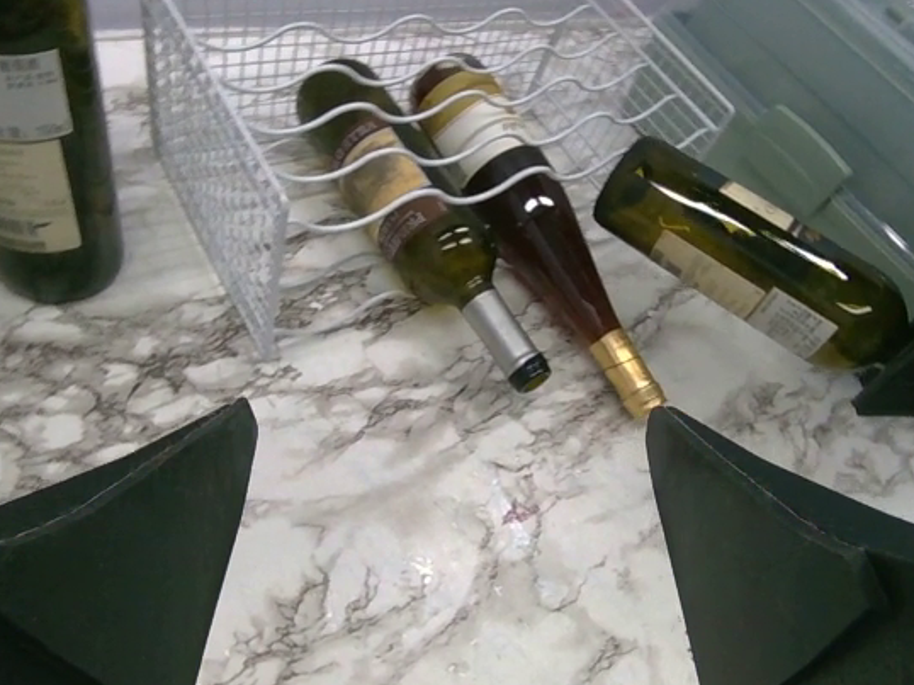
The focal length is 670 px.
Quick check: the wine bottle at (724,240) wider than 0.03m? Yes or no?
Yes
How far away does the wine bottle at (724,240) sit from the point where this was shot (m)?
0.430m
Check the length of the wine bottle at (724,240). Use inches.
8.4in
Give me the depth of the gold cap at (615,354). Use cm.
48.3cm
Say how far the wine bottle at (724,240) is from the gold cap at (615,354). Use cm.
11.0cm
